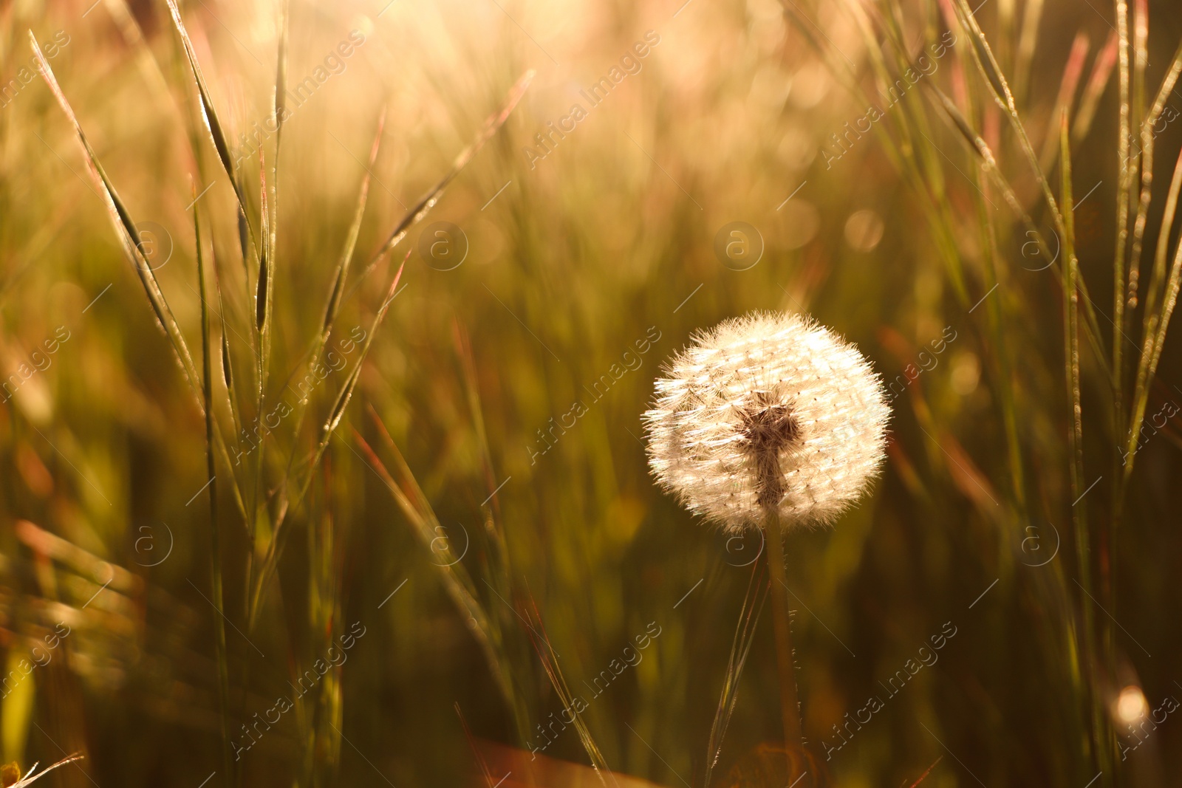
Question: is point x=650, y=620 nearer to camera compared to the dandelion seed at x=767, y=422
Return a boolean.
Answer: False

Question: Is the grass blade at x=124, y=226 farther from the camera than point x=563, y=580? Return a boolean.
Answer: False

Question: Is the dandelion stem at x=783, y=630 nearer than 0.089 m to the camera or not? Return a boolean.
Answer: False

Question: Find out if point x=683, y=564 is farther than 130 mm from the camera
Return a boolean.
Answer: True

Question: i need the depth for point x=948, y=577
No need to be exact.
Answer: The depth is 26 cm.

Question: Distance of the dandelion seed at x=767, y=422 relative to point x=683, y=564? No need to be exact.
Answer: Looks like 8 cm.

